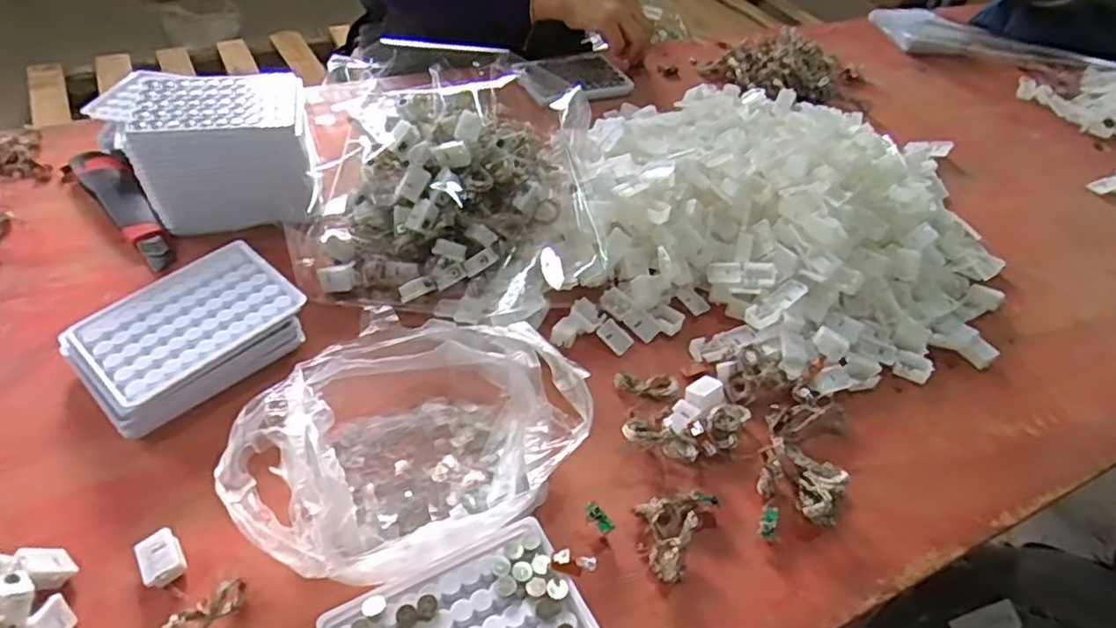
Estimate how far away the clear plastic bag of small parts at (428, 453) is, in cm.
41.4
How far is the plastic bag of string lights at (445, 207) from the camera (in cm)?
53.9
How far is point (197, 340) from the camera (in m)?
0.453
